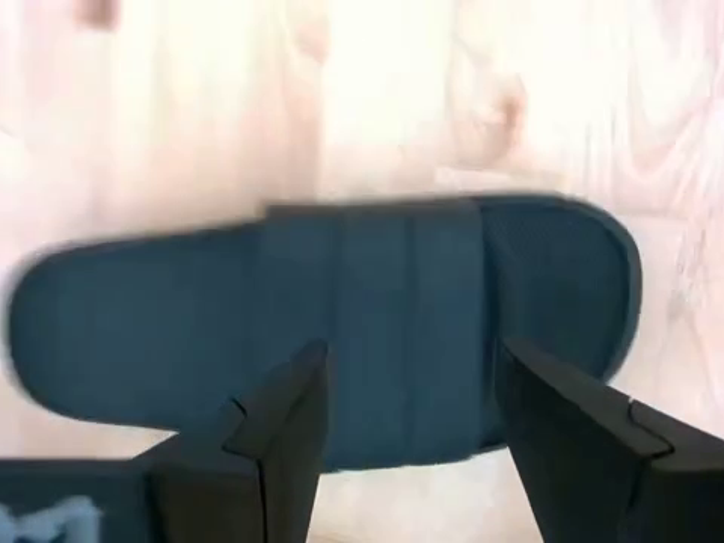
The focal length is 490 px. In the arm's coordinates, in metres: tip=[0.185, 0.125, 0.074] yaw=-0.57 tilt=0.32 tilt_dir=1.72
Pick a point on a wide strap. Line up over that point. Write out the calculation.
Wide strap: pixel (400, 287)
Spot straight below the gripper: (428, 319)
Error right in the picture: about -0.009 m
Error up in the picture: about 0.010 m
Picture right, in the arm's axes = (cos(yaw), sin(yaw)) = (cos(-0.57), sin(-0.57)) = (0.842, -0.540)
Picture up, in the arm's axes = (-sin(yaw), cos(yaw)) = (0.540, 0.842)
Move = error right * picture right + error up * picture up = -0.009 * (0.842, -0.540) + 0.010 * (0.540, 0.842) = (-0.002, 0.013) m
Target = tip + move = (0.185, 0.125) + (-0.002, 0.013) = (0.183, 0.138) m
Length of the move = sqrt((-0.002)^2 + 0.013^2) = 0.013 m
Lined up already (within 0.02 m)? 0.013 < 0.02, so yes
